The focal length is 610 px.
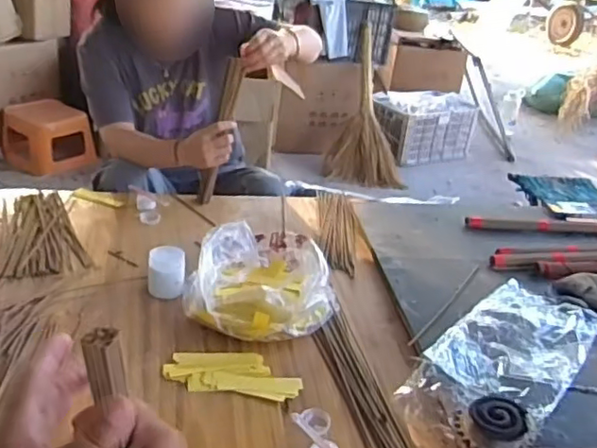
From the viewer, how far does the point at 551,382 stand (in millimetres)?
806

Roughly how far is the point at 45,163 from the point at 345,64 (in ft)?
3.972

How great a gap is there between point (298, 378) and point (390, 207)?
1.797 feet

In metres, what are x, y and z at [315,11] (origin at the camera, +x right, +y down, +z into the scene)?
(0.070, -0.839, 2.397)

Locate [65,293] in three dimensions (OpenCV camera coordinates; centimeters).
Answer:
(-35.0, 10.4, 91.4)

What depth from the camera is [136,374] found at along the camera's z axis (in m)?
0.777

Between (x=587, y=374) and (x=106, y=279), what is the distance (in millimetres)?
727

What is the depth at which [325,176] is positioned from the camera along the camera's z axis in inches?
98.11

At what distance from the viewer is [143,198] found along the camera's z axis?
47.00 inches

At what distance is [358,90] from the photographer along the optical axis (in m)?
2.474

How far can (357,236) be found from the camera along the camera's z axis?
3.786 ft

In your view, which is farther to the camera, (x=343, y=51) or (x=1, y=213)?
(x=343, y=51)

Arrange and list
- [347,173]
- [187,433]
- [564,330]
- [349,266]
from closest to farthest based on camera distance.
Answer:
[187,433] → [564,330] → [349,266] → [347,173]

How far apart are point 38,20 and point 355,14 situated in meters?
1.213

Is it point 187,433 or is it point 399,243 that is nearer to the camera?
point 187,433

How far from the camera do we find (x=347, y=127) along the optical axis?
8.240 feet

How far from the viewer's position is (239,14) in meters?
1.369

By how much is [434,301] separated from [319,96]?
1.733 metres

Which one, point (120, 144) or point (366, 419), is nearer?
point (366, 419)

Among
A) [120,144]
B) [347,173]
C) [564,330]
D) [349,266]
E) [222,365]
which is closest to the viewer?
[222,365]

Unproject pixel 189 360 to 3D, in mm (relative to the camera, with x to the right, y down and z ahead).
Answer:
(-146, 183, 812)

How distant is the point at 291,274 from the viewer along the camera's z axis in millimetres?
985

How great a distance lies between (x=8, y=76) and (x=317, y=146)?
1.234 m
